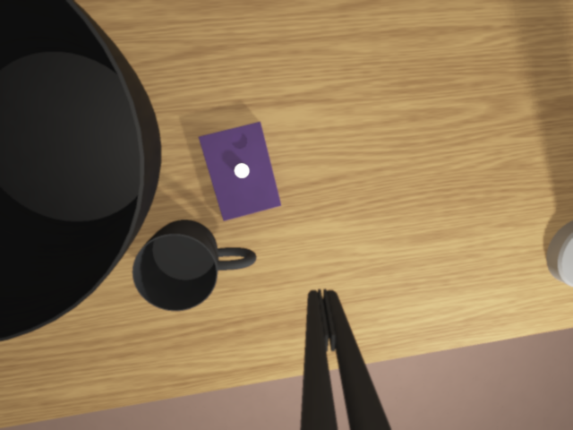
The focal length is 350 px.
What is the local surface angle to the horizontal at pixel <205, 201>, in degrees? 0°
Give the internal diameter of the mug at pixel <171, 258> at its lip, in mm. 74mm
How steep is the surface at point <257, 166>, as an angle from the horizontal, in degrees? 0°
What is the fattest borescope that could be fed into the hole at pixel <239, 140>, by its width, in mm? 16mm
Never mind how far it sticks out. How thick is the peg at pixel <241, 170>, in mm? 14mm
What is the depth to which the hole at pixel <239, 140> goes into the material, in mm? 3mm
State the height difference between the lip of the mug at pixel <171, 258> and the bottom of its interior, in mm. 64mm
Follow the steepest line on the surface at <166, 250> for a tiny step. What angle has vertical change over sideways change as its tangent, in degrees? 0°
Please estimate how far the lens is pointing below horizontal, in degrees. 74°
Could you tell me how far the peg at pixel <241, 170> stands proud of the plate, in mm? 8mm
